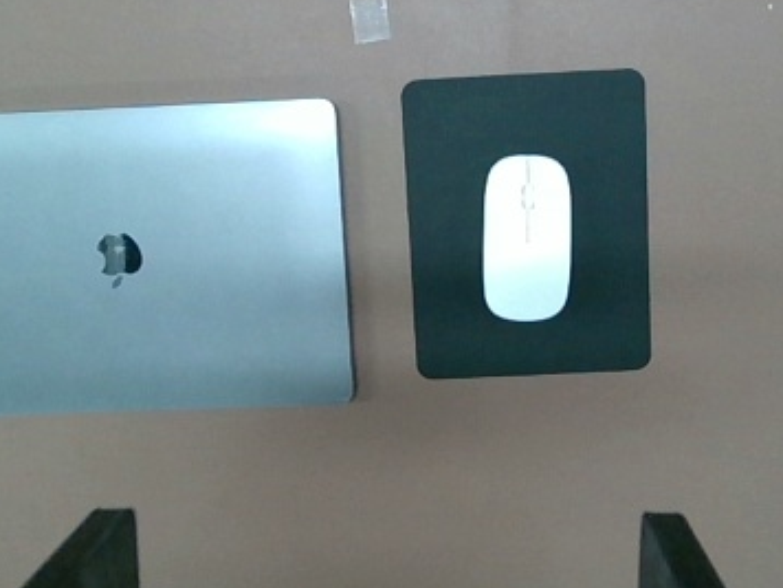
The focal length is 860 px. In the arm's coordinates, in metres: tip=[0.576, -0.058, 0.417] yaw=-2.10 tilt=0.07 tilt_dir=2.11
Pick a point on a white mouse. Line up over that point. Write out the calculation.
White mouse: at (528, 188)
Going straight down, the gripper lands at: (451, 208)
Error right in the image: about 0.053 m
Error up in the image: about 0.012 m
Image right, in the arm's axes = (cos(yaw), sin(yaw)) = (cos(-2.10), sin(-2.10)) = (-0.505, -0.863)
Image up, in the arm's axes = (-sin(yaw), cos(yaw)) = (0.863, -0.505)
Move = error right * image right + error up * image up = 0.053 * (-0.505, -0.863) + 0.012 * (0.863, -0.505) = (-0.016, -0.052) m
Target = tip + move = (0.576, -0.058) + (-0.016, -0.052) = (0.560, -0.110) m
Distance to move = sqrt((-0.016)^2 + (-0.052)^2) = 0.054 m
Already lined up (within 0.02 m)? 0.054 >= 0.02, so no
